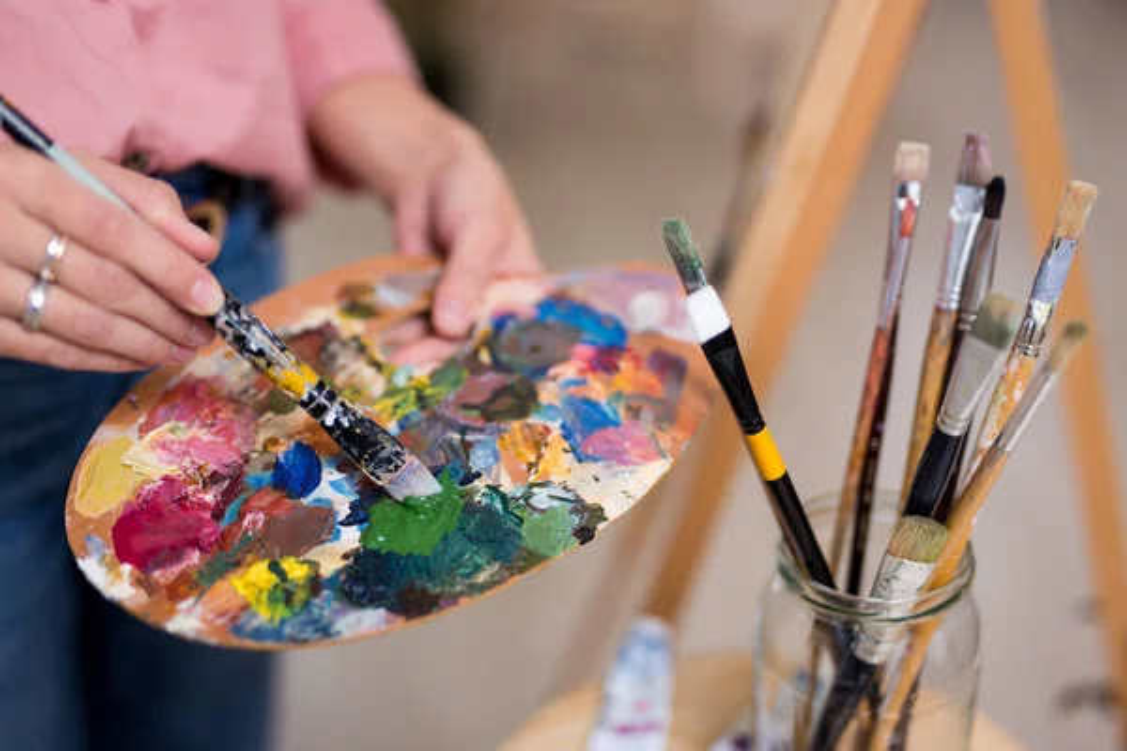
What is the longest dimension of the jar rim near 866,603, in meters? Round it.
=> ~0.08 m.
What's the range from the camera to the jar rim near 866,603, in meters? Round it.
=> ~0.71 m.
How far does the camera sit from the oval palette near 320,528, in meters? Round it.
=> ~0.70 m.
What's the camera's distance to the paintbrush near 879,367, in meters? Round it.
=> ~0.75 m.
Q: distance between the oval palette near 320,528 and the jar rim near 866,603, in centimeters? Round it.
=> ~23 cm.
